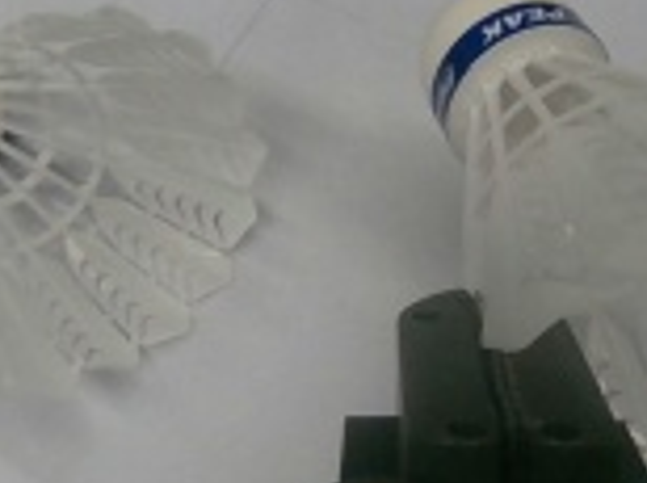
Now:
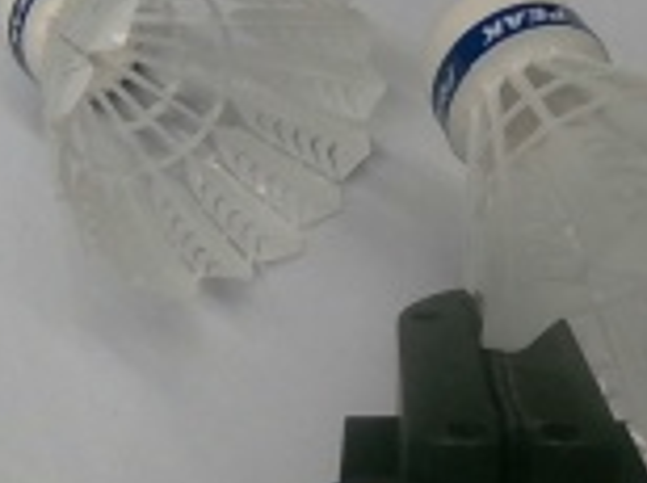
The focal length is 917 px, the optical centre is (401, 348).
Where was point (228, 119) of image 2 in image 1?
[107, 189]
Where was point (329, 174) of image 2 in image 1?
[217, 244]
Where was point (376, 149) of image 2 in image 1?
[264, 214]
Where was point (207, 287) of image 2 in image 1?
[90, 377]
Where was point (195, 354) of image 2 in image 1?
[82, 450]
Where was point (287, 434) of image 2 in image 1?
out of view
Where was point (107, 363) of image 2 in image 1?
out of view
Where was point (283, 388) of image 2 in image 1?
[177, 482]
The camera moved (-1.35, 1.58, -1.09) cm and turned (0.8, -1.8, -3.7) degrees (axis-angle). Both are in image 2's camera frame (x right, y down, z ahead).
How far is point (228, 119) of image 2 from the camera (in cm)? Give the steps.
Same point in image 1: (107, 189)
Lens distortion: small
Without the rotation = (107, 189) rotated by (-0.8, 1.8, 3.7) degrees = (149, 186)
Shift in x = 149 - 228 = -79 px
Pixels from centre = 149 - 401 = -252 px
Depth = (focal length * move right - pixels from centre * move ahead) / shift = (917 * (-1.35) - (-252) * (-1.09)) / (-79) = (-1237.95 - 274.68) / (-79) = -1512.63 / (-79) = 19.1 cm
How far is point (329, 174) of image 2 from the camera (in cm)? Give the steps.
Same point in image 1: (217, 244)
Lens distortion: small
Without the rotation = (217, 244) rotated by (-0.8, 1.8, 3.7) degrees = (254, 247)
Shift in x = 254 - 329 = -75 px
Pixels from centre = 254 - 401 = -147 px
Depth = (focal length * move right - pixels from centre * move ahead) / shift = (917 * (-1.35) - (-147) * (-1.09)) / (-75) = (-1237.95 - 160.23) / (-75) = -1398.18 / (-75) = 18.6 cm
